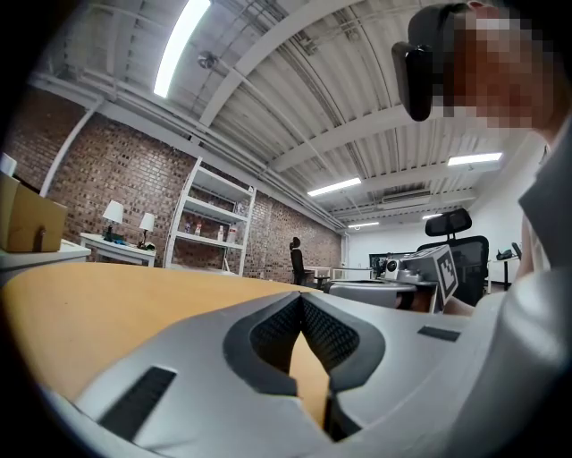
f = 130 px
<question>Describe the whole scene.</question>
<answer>A grey gripper with black textured pads points across a curved, wood-coloured table in a large indoor workspace. Behind it are a brick wall, white shelves, two small lamps and black office chairs, under a white ceiling with long lights. A person with a dark device on their head leans in at the right, their face blurred out.</answer>
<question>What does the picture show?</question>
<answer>It shows a wide-angle view from a gripper over a table in an office-like workspace, with a person wearing a headset at the right.</answer>
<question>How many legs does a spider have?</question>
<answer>A spider has eight legs.</answer>
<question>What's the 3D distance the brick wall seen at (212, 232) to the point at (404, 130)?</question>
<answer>12.0 feet</answer>
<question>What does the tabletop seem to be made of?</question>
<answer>Light wood or wood laminate</answer>
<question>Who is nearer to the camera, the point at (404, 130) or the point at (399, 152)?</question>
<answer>the point at (404, 130)</answer>
